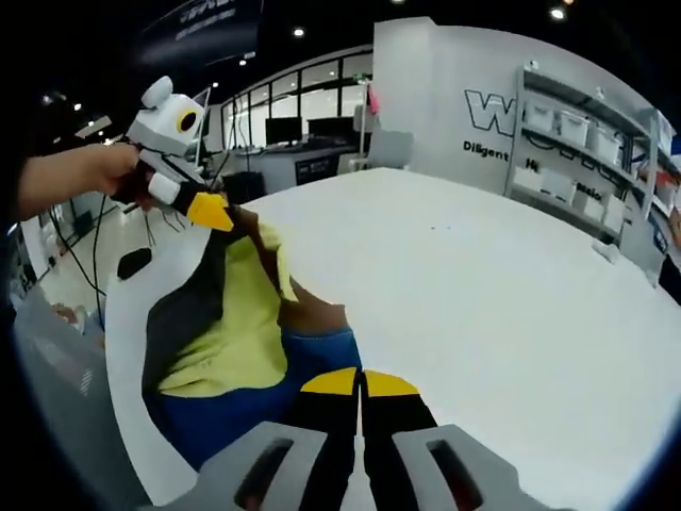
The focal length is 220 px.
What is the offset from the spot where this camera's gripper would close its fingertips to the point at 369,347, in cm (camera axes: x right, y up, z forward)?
(0.5, -2.4, 8.0)

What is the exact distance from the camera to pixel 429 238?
0.401m

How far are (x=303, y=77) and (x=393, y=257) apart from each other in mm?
4711

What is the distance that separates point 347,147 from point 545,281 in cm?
245.0

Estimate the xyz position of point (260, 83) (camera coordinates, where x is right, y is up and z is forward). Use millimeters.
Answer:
(-2181, 4289, 3644)

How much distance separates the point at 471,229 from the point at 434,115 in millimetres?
2227

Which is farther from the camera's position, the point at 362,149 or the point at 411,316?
the point at 362,149

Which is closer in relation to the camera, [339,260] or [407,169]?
[339,260]

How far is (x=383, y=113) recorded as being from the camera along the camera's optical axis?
2123 mm

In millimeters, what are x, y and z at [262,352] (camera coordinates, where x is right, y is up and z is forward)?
(-73, -70, 161)

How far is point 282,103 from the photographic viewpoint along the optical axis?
373.8 cm

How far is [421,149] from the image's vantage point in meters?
2.182

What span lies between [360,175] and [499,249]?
66.2cm

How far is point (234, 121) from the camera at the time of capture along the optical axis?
4673mm

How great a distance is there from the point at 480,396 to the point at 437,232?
0.332 m

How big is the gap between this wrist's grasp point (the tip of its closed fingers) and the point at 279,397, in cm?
7.1

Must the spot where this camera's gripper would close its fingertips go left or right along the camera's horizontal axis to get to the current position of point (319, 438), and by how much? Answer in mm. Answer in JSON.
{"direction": "left", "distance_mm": 21}

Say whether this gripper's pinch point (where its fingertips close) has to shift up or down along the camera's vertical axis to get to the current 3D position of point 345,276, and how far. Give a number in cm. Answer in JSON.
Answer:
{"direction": "up", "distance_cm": 4.1}

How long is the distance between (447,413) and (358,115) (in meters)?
2.761

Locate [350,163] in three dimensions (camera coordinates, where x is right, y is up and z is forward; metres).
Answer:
(-0.022, 1.016, 2.072)

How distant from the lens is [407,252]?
1.165ft

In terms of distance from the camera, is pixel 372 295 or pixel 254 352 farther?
pixel 372 295

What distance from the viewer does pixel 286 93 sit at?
3539 mm

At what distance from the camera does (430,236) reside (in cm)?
40.7

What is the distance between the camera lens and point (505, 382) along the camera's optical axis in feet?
0.522

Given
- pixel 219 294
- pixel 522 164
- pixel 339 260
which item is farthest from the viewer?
pixel 522 164

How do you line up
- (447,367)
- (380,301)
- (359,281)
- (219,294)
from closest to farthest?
(447,367)
(219,294)
(380,301)
(359,281)
